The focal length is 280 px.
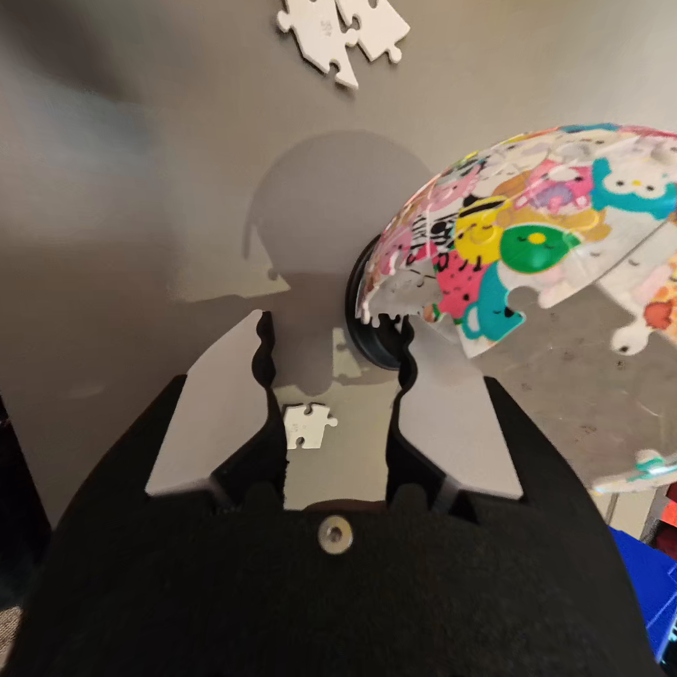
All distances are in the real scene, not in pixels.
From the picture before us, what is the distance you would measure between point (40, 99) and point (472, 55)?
0.198 m

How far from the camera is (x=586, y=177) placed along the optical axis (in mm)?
63

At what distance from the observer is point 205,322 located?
13.2 cm

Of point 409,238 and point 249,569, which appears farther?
point 409,238

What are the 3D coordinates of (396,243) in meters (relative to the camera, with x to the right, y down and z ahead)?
(0.018, -0.030, 0.089)

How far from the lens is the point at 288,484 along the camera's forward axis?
0.568 ft

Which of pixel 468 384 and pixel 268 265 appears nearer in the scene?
pixel 468 384

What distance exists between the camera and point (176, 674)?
0.036 metres

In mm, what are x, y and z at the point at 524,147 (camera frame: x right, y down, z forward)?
(49, -50, 75)

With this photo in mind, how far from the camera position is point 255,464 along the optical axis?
0.067 meters

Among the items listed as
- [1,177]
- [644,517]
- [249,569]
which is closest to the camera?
[249,569]

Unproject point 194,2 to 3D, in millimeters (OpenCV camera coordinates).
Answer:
(-53, -123, 104)

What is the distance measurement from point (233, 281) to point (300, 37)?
0.105 meters

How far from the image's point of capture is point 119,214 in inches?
4.33

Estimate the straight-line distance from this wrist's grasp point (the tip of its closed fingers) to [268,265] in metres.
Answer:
0.042

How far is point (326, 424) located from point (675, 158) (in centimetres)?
16.2

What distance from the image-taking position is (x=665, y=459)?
0.065 m

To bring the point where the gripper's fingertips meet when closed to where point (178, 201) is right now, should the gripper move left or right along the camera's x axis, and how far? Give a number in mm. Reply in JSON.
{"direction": "left", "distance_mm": 65}

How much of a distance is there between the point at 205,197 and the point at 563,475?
0.495 feet

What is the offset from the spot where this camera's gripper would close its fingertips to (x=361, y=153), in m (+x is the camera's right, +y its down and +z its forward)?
(0.012, -0.083, 0.001)

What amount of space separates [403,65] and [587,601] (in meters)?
0.203

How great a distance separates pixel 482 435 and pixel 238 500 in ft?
0.201

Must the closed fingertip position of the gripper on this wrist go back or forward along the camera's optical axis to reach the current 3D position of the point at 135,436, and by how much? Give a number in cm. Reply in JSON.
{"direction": "back", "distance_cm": 7.3}

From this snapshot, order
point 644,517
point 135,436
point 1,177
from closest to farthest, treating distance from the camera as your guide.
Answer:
1. point 135,436
2. point 1,177
3. point 644,517

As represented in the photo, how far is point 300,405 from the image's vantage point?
162 millimetres

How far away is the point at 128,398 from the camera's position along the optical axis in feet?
0.414

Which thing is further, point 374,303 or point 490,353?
point 374,303
